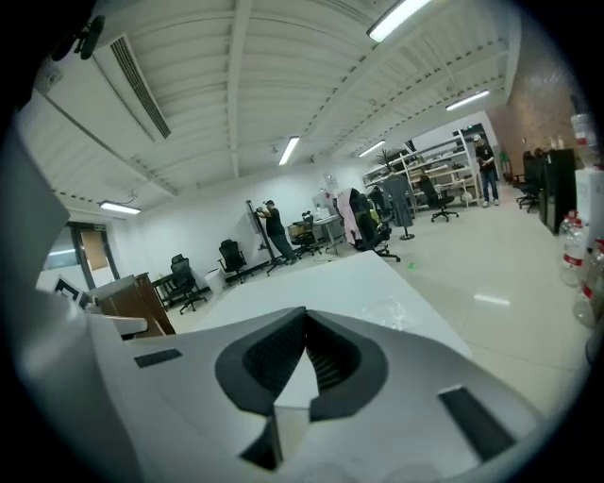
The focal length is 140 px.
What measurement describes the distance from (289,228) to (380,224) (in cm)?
213.2

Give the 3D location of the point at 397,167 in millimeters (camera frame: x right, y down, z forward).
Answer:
(3168, -2446, 3963)

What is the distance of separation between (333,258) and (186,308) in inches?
135.26

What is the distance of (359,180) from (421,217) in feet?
8.622

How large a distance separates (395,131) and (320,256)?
4190 mm

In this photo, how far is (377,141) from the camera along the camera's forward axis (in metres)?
3.709

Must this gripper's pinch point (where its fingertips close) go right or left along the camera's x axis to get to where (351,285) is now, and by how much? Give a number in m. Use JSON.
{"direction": "right", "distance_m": 0.163}

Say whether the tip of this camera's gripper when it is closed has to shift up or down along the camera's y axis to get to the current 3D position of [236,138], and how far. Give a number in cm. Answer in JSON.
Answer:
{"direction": "up", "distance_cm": 176.8}

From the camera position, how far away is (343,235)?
13.113 feet

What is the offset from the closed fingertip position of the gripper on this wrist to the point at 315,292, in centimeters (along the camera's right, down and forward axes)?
(4.8, 13.2, 36.6)

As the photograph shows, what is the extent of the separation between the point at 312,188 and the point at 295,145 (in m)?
1.425

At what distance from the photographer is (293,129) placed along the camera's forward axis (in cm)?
254.8

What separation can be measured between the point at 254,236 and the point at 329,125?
11.033 ft

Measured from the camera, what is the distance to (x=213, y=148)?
2168 mm

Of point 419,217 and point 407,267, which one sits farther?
point 419,217

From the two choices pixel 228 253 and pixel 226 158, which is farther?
pixel 228 253

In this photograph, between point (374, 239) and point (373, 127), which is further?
point (373, 127)

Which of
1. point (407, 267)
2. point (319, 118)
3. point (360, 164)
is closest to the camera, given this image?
point (407, 267)

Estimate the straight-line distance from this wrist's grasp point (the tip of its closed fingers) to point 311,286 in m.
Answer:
0.444

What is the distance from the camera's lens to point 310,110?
2062 mm

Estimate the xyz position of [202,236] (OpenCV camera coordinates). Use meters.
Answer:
(-2.663, -0.089, 3.250)

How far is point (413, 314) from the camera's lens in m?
0.234

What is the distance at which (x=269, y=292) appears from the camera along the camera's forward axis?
1.918ft

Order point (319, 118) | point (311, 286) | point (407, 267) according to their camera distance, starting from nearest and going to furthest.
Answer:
1. point (311, 286)
2. point (407, 267)
3. point (319, 118)

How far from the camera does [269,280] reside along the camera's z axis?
28.40 inches

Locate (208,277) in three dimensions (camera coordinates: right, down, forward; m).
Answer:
(-2.172, 0.865, 2.794)

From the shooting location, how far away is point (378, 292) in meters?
0.351
